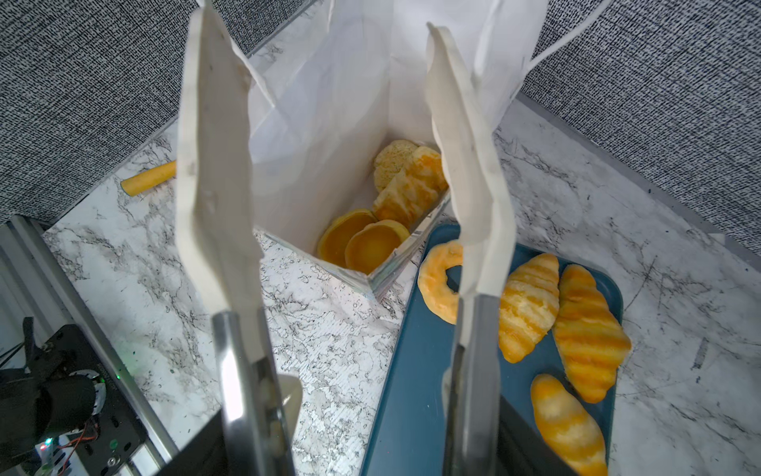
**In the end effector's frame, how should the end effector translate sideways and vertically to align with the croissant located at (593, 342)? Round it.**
26 cm right and 16 cm down

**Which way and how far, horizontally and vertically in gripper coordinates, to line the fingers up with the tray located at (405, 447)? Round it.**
5 cm right and 29 cm down

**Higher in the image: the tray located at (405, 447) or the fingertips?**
the fingertips

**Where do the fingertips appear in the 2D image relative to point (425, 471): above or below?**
above

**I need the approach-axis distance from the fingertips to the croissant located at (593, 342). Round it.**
16 cm

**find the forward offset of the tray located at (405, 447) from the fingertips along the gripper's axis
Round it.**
12 cm

